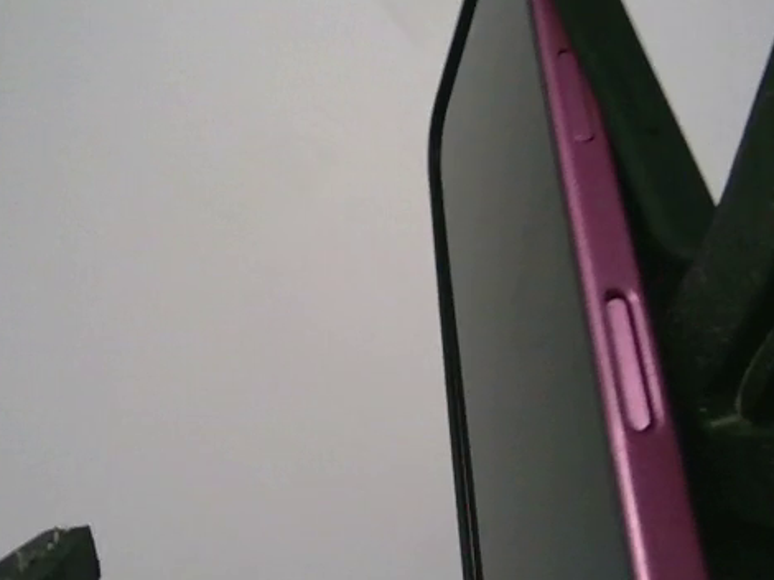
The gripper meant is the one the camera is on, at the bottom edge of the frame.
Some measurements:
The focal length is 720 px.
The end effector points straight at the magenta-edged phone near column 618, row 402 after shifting 1.2 in to the right and 1.0 in up.
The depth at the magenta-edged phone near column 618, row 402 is 3.2 in.
